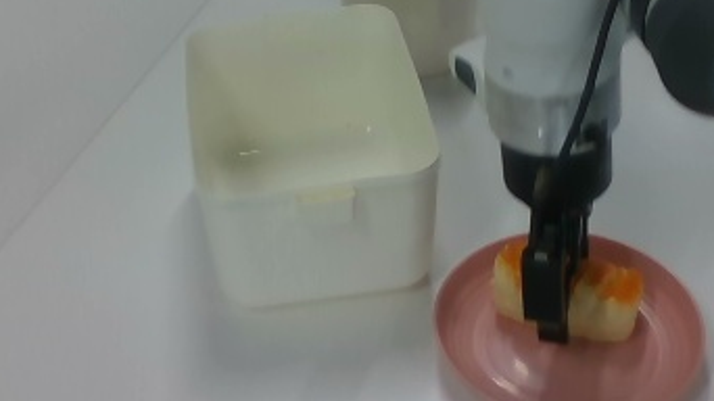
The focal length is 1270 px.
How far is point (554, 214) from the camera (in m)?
0.846
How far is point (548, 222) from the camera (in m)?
0.852
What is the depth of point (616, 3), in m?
0.766
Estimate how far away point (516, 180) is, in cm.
84.6
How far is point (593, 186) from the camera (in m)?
0.838
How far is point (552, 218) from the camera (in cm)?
84.9
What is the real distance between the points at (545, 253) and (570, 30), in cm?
16.6
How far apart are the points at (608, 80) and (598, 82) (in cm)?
0.8
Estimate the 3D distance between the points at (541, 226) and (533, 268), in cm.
3.2
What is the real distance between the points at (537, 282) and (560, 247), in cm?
3.1
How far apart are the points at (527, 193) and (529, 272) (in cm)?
5.2
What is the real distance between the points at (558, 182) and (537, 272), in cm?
6.2
